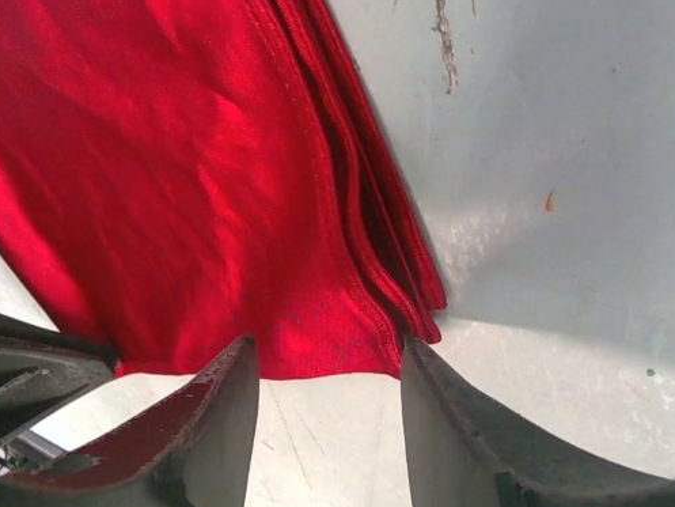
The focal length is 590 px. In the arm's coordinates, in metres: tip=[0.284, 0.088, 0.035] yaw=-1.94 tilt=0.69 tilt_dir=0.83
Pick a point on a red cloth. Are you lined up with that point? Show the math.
Red cloth: at (124, 89)
Spot straight below the gripper: (378, 301)
Offset right in the image ~ -0.101 m
Offset up in the image ~ 0.038 m
Image right, in the arm's axes = (cos(yaw), sin(yaw)) = (cos(-1.94), sin(-1.94)) = (-0.361, -0.933)
Image up, in the arm's axes = (-sin(yaw), cos(yaw)) = (0.933, -0.361)
Move = offset right * image right + offset up * image up = -0.101 * (-0.361, -0.933) + 0.038 * (0.933, -0.361) = (0.072, 0.081) m
Goal = tip + move = (0.284, 0.088) + (0.072, 0.081) = (0.356, 0.169) m
Length of the move = sqrt(0.072**2 + 0.081**2) = 0.108 m
Lined up (within 0.02 m)? 0.108 >= 0.02, so no
